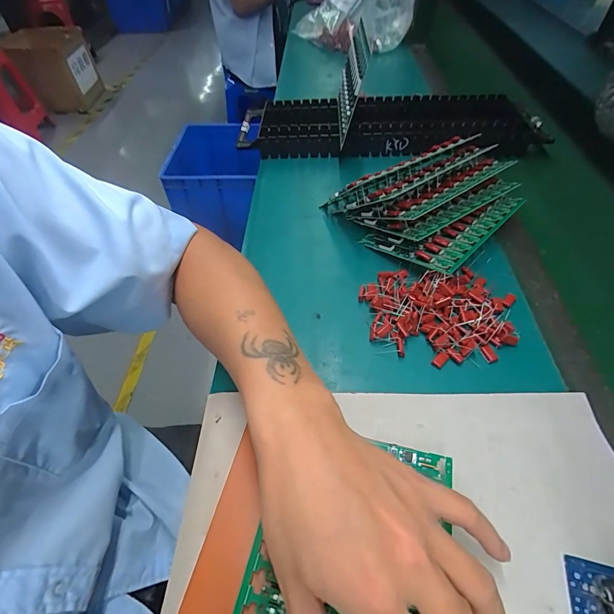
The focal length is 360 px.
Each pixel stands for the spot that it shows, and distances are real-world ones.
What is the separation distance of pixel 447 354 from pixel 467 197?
0.199 meters

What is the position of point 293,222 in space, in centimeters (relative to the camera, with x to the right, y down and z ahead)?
(-1.7, -10.9, 46.5)

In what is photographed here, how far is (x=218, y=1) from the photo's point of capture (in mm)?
1300

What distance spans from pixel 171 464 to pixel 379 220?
14.82 inches

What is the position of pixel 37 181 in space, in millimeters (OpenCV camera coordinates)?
(-179, -83, 240)

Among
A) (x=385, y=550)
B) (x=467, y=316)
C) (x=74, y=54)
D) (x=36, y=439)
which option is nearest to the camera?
(x=385, y=550)

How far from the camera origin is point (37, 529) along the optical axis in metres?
0.294

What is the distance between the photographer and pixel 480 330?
0.331 m

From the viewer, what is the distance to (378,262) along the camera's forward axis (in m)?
0.400

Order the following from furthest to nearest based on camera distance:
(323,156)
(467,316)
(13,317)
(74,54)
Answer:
(74,54)
(323,156)
(467,316)
(13,317)

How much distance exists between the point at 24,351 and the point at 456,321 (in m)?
0.356

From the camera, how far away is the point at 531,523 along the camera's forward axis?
0.246 meters

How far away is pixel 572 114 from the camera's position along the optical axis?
0.641 m

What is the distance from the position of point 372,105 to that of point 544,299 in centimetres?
41.2

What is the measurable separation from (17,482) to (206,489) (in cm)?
15.0

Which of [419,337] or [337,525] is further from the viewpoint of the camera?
[419,337]

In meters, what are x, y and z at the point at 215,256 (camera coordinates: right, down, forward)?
(-0.080, -0.044, 0.316)

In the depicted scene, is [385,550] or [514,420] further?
[514,420]

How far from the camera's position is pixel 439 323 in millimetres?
343

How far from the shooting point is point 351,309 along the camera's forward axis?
36.9 cm

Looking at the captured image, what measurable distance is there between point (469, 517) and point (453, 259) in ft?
0.800

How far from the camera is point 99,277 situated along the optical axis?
0.265m

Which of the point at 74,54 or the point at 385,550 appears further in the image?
the point at 74,54
